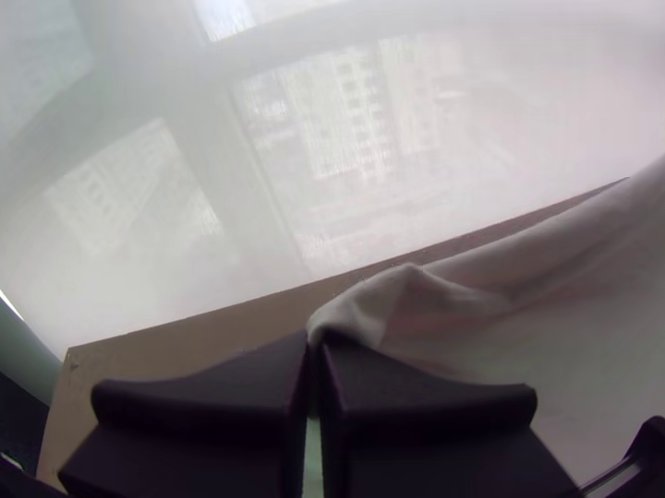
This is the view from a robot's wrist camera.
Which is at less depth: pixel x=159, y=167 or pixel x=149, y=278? Pixel x=159, y=167 is nearer.
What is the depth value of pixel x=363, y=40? Pixel x=363, y=40 sits about 29.4 cm away.
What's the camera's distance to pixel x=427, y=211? Close to 42.8 cm.
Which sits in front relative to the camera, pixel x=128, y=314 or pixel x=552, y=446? Pixel x=552, y=446.
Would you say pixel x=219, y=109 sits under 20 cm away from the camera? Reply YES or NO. NO
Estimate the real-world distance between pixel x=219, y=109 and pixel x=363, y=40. That's roughly 17.9 cm.
